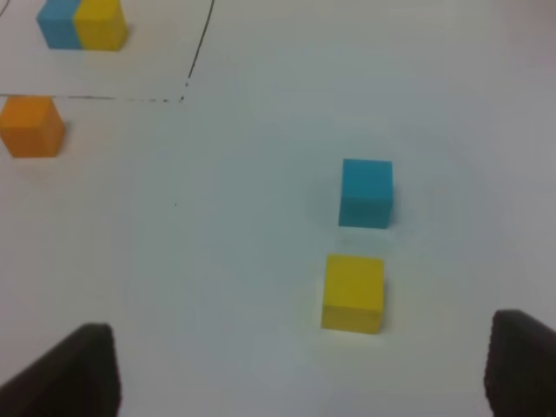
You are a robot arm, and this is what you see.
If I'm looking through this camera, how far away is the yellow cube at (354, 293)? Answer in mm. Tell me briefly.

About 353 millimeters from the camera.

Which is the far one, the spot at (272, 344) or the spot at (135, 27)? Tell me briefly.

the spot at (135, 27)

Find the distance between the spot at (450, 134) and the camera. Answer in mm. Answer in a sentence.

The spot at (450, 134) sits about 493 millimeters away.

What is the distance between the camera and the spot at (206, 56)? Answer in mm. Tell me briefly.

576 millimeters.

